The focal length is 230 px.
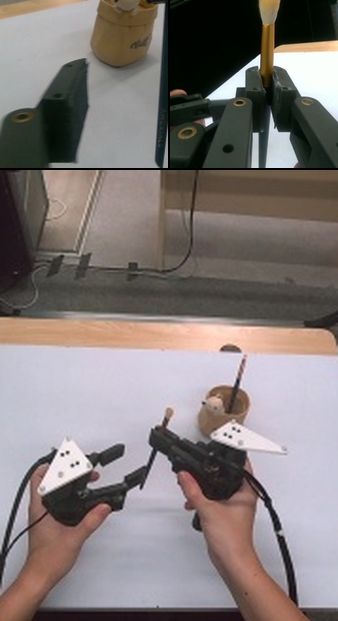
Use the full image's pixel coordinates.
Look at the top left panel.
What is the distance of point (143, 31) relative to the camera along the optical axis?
272 mm

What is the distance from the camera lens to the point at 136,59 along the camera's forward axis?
0.971 ft

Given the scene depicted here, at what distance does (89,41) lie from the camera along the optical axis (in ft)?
1.124

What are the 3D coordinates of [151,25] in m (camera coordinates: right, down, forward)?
(0.086, -0.074, 0.279)

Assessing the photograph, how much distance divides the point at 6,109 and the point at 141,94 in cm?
14.2

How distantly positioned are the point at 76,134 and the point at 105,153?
0.406 feet

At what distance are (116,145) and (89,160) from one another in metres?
0.028

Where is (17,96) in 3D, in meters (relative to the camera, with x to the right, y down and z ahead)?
(-0.068, 0.013, 0.251)

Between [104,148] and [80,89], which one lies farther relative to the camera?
[104,148]

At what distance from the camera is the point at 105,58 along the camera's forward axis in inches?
11.45

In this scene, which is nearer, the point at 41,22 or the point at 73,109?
the point at 73,109

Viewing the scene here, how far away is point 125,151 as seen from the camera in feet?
0.658

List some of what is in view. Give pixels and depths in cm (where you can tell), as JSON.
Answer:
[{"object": "pot", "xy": [124, 34], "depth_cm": 26.5}, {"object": "dark handle", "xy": [166, 87]}]

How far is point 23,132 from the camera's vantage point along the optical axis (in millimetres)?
67

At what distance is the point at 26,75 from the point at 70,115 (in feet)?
0.691

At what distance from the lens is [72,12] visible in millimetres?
425

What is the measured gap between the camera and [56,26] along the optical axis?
14.76 inches

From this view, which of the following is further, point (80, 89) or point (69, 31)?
point (69, 31)
